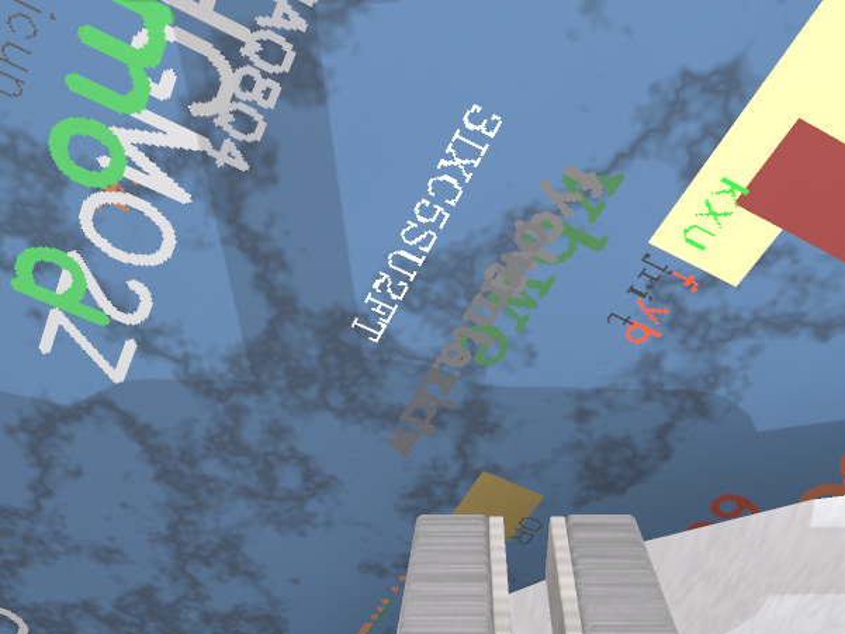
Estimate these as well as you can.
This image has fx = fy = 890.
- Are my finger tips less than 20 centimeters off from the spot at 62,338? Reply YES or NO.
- YES.
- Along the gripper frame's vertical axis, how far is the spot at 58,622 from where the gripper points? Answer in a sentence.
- I'd say 4.8 centimeters down.
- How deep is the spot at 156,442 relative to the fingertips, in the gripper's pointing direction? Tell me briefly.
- About 2.6 centimeters.
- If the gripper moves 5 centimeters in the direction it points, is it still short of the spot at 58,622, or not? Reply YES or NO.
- NO.
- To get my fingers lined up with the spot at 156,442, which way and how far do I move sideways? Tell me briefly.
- Close to 5.7 centimeters left.
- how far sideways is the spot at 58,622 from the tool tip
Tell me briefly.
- Best guess: 8.3 centimeters left.
